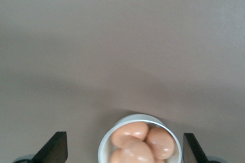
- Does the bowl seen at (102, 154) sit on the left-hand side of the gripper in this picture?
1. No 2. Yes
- 2
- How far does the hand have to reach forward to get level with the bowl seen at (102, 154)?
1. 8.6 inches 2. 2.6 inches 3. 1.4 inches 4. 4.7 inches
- 4
